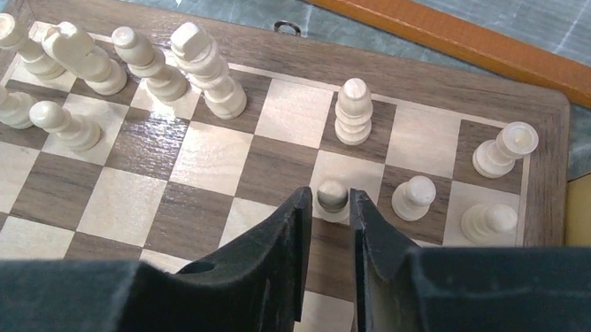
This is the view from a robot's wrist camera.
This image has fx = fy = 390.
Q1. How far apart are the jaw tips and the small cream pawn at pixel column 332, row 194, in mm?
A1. 3 millimetres

